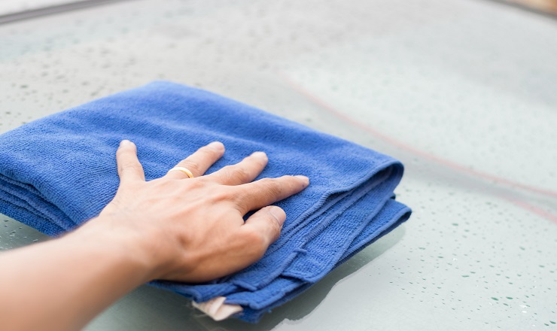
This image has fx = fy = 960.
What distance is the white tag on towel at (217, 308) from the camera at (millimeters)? The white tag on towel at (217, 308) sits about 646 millimeters away.
